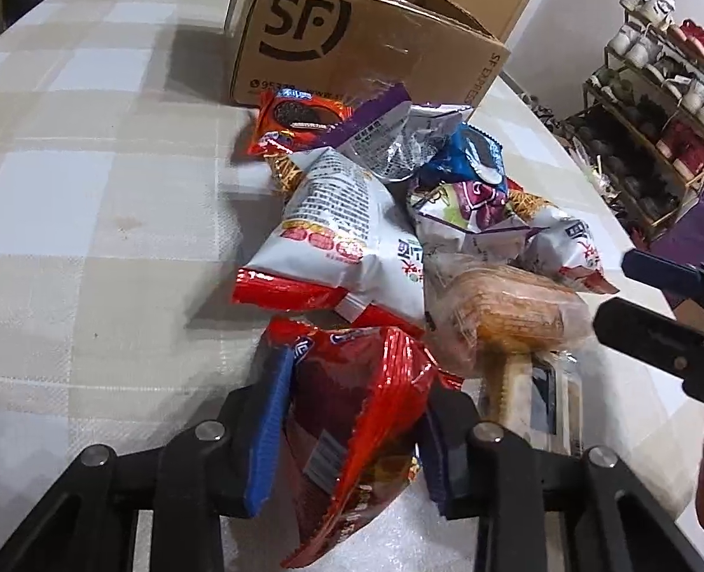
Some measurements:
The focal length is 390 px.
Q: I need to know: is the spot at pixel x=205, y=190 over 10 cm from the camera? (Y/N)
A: Y.
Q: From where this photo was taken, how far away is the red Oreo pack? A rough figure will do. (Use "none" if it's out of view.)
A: Approx. 22 cm.
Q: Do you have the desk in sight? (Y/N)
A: Y.
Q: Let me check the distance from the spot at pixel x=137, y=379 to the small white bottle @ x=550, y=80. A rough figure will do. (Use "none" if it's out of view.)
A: none
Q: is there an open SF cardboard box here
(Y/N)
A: Y.
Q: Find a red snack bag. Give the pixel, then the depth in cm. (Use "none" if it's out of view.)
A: x=355, y=411, 9 cm
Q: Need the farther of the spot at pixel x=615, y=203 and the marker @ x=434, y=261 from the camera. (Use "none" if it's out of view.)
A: none
